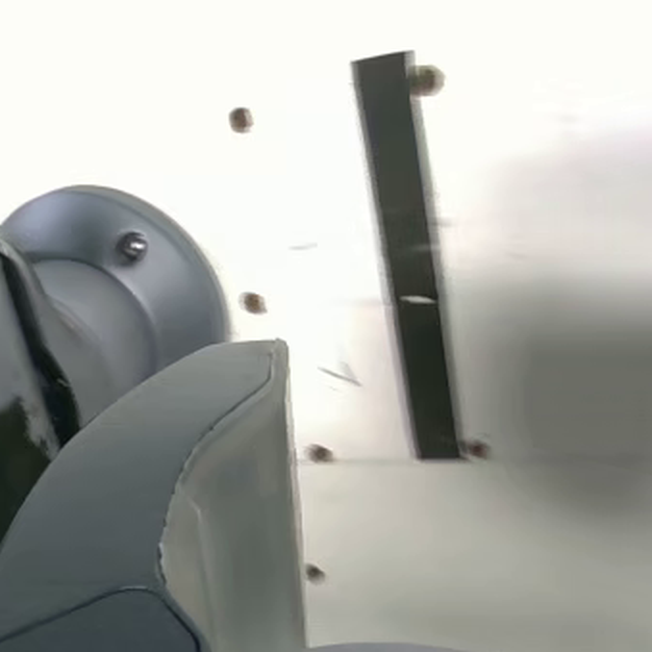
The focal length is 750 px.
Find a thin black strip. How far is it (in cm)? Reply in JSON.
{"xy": [383, 85], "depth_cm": 23.7}
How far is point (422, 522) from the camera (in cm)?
31.8
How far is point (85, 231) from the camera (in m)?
0.277
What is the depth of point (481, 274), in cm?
25.8
